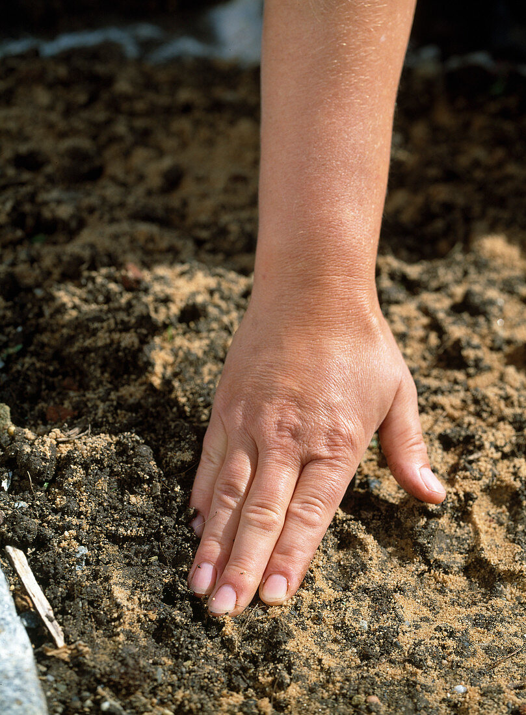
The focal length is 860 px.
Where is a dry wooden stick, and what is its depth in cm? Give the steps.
Position in the image: (35, 593)
Edges: (10, 546), (62, 645)
Span in pixels = √((62 - 10)² + (645 - 546)²) = 112 px
True span ≈ 5.6 cm
Depth = focal length × true span / span in pixels = 860 × 5.6 / 112 = 43.0 cm
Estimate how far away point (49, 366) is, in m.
0.537
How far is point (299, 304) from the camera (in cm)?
48.8
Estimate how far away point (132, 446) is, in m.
0.487
